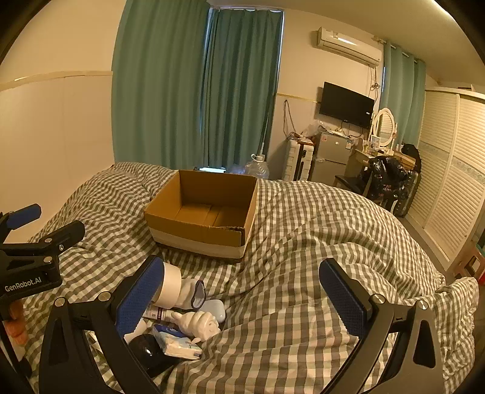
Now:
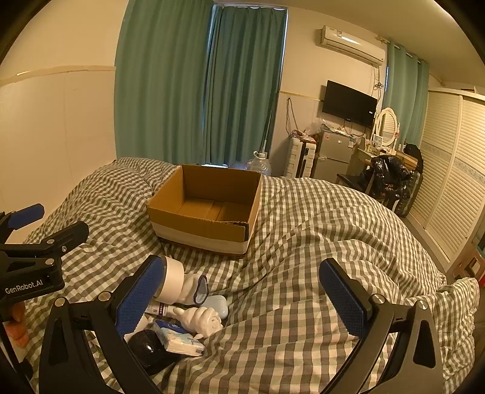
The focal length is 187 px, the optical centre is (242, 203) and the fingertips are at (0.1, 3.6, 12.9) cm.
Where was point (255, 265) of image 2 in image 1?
[252, 269]
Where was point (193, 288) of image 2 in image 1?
[191, 293]
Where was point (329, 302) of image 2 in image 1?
[325, 305]
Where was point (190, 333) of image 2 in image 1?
[188, 337]
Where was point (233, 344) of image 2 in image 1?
[230, 348]
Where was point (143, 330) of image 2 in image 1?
[142, 334]
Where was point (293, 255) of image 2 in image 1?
[289, 260]
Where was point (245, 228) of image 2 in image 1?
[241, 233]
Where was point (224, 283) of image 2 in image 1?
[221, 287]
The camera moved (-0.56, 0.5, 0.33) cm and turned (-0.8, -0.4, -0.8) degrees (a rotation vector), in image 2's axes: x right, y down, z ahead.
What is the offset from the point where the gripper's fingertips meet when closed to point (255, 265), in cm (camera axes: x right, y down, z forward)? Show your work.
Same point in image 1: (252, 269)
Lens distortion: small
Corrected for the turn = (252, 269) rotated by (0.8, 0.4, 0.8) degrees = (252, 266)
Disparity in x = 252 - 255 = -3 px, too small to triangulate
Depth by eye: about 34.2 cm
Right of the camera: about 2.5 cm
Down from the camera: about 11.9 cm
From the fingertips = (right, down, depth) - fingertips = (2.5, 11.9, 34.2) - (0.1, 3.6, 12.9) = (2.4, 8.3, 21.3) cm
Between the fingers? no
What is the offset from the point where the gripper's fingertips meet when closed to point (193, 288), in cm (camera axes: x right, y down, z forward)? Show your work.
Same point in image 1: (191, 293)
Lens distortion: too large to triangulate
Depth by eye: about 25.9 cm
Right of the camera: about -7.5 cm
Down from the camera: about 13.2 cm
From the fingertips = (right, down, depth) - fingertips = (-7.5, 13.2, 25.9) - (0.1, 3.6, 12.9) = (-7.6, 9.6, 13.0) cm
Between the fingers? no
